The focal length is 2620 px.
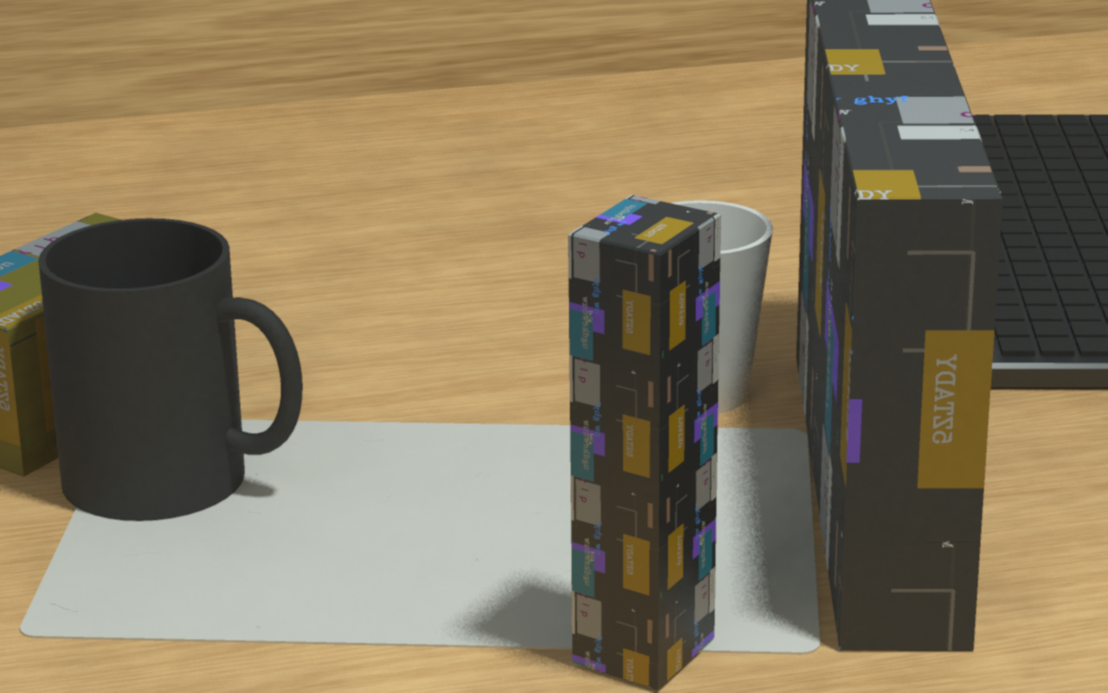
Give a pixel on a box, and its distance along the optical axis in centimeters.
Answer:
(643,437), 98.7 centimeters

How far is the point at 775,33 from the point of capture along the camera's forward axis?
1726 millimetres

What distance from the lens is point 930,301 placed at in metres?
0.991

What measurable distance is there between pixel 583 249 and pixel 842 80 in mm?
183

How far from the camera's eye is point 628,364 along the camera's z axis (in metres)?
0.978

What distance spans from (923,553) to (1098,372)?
0.881 ft

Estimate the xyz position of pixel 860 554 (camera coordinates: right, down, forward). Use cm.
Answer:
(12.2, 8.2, 103.8)

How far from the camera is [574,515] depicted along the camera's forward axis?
3.345 ft

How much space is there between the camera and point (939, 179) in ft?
3.247

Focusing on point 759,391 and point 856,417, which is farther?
point 759,391

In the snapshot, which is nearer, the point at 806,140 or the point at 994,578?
the point at 994,578

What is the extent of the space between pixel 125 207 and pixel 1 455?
12.88 inches

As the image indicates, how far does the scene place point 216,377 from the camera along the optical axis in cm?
115.4

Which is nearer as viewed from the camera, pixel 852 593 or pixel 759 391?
pixel 852 593

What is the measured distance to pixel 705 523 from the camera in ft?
3.391

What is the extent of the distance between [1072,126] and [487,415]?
487mm

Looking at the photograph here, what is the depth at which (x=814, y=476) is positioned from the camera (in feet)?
3.889

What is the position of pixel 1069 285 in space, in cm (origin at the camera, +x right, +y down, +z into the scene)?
(26.5, -3.1, 134.7)
